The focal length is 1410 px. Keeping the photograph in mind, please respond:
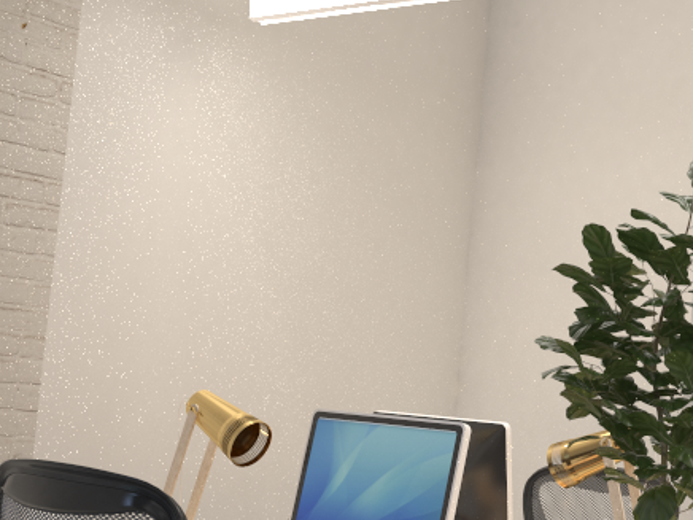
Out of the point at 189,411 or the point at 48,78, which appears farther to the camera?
the point at 48,78

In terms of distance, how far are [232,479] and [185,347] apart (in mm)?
502

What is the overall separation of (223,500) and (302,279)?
829mm

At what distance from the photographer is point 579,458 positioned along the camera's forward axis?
3.64m

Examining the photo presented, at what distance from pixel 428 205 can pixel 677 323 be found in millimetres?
3040

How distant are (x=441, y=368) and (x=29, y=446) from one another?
6.26ft

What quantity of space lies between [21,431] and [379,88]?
1933mm

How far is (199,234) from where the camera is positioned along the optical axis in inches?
186

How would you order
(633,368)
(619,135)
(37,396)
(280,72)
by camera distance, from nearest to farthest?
1. (633,368)
2. (37,396)
3. (280,72)
4. (619,135)

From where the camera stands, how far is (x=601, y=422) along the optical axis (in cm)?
250

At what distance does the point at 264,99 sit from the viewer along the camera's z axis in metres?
4.93

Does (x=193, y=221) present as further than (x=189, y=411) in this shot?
Yes

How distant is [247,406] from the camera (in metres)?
4.88

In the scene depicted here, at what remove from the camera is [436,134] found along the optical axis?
561 centimetres

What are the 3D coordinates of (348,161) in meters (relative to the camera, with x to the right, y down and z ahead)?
(0.01, -0.36, 5.24)

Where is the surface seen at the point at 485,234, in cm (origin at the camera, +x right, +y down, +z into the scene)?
(57, -10, 573)

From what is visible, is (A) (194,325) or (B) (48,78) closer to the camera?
(B) (48,78)

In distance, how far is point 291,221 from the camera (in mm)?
5026

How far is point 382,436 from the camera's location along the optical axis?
3.35 m

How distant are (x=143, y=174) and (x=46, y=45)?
0.51 meters

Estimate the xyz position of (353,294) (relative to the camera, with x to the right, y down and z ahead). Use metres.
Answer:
(0.03, 0.13, 5.26)

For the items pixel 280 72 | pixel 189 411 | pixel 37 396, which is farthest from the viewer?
pixel 280 72

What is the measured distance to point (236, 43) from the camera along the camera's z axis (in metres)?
4.83
